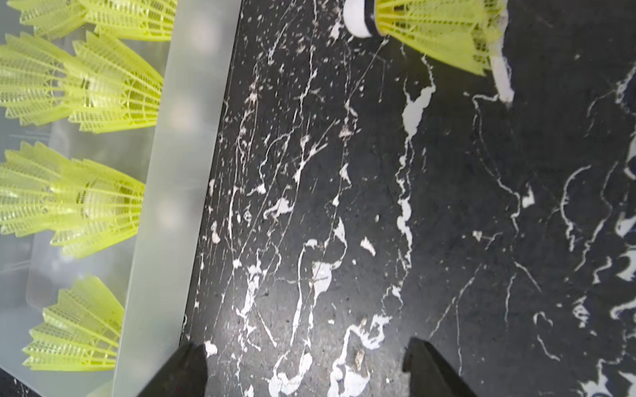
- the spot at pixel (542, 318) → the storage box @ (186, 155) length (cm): 21.6
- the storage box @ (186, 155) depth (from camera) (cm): 20.7
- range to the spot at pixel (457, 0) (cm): 13.4
